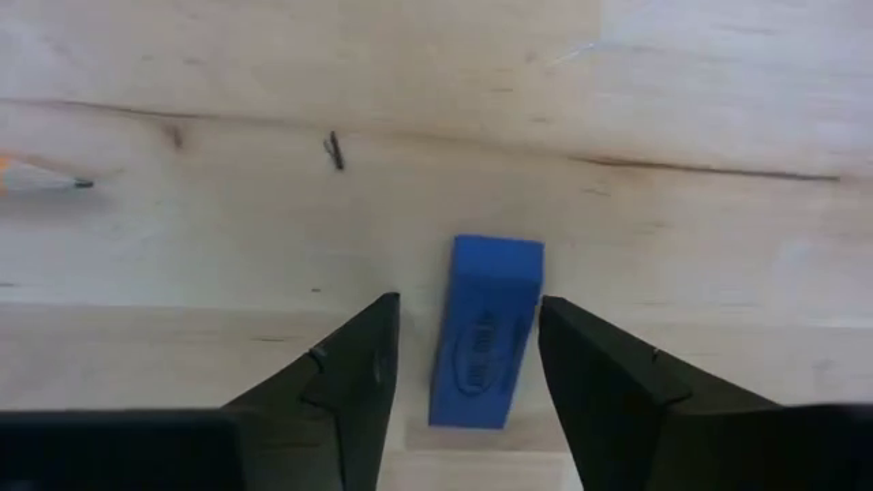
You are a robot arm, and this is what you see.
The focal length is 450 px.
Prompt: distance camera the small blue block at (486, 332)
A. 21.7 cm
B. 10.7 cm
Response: B

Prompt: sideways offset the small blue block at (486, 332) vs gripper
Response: right: 0.2 cm

